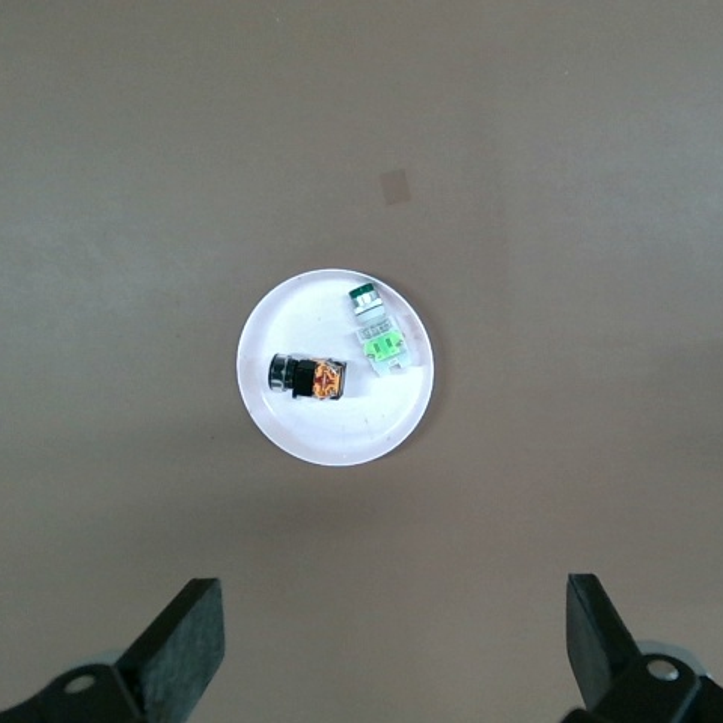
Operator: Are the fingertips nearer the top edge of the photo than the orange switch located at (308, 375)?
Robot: No.
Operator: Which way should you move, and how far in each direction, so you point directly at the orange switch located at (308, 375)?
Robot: Left: 106 millimeters, up: 23 millimeters.
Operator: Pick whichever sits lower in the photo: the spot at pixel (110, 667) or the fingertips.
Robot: The spot at pixel (110, 667).
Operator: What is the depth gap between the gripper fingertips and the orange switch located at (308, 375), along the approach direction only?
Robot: 370 millimeters.
